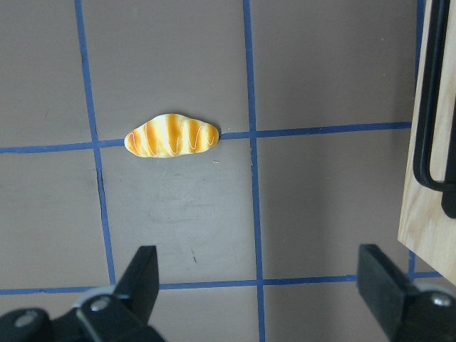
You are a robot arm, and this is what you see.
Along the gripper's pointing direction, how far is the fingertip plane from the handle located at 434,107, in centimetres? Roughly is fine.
Roughly 11 cm
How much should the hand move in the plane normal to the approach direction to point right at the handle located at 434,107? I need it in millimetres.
137 mm to the right and 65 mm up
